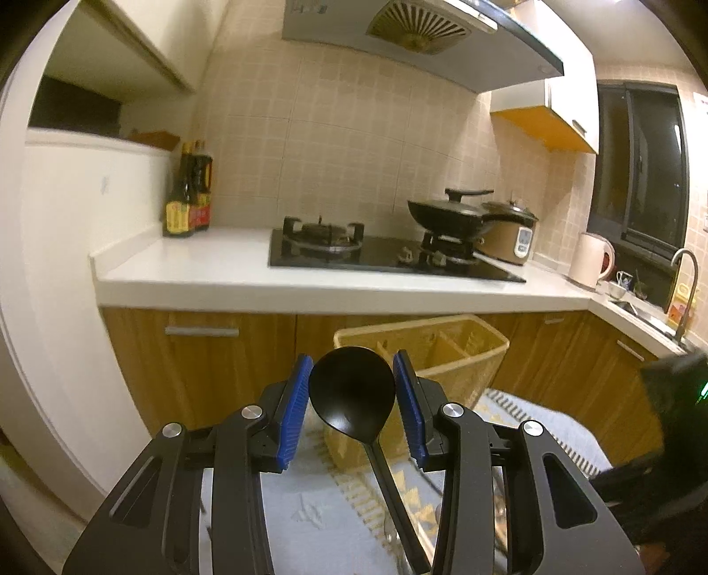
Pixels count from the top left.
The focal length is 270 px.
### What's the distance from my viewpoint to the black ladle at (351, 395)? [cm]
11.3cm

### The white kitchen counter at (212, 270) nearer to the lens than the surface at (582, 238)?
yep

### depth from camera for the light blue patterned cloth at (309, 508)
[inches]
8.0in

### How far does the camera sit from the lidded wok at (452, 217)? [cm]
73.2cm

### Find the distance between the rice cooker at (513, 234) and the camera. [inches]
37.2in

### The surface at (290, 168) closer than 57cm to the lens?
nope

